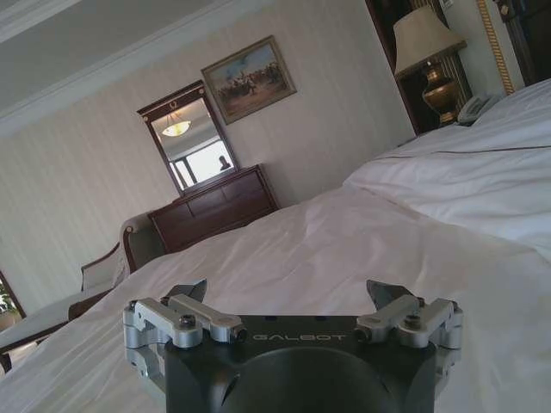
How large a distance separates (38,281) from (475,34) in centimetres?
465.7

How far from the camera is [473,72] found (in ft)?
6.850

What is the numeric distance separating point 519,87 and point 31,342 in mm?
4163

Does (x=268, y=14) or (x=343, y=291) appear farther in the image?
(x=268, y=14)

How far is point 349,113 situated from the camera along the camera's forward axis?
339.3cm

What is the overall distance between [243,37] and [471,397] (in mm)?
3620

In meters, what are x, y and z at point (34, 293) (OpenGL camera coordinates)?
(-2.716, -0.969, -3.847)

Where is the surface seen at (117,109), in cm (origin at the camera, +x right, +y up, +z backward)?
(-159.9, 104.2, -349.2)

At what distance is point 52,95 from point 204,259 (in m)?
3.370

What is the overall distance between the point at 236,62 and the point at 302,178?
52.99 inches

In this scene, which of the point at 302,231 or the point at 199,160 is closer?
the point at 302,231

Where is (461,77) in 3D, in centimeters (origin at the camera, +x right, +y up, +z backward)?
(124.4, 86.7, -218.0)

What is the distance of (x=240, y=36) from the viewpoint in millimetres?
3333

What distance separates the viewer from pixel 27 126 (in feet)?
11.679

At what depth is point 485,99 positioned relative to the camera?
181.0 cm

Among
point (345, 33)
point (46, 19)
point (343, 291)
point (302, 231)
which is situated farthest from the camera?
point (345, 33)

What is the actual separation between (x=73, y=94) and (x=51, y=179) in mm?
948

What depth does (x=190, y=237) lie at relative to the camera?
124.98 inches

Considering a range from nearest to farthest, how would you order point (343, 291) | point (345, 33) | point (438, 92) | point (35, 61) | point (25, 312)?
point (343, 291) → point (438, 92) → point (35, 61) → point (345, 33) → point (25, 312)

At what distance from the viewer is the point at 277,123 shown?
11.309ft

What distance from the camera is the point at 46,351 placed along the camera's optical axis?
2.844 ft

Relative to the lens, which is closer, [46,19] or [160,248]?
[46,19]

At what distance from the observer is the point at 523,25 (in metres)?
1.523
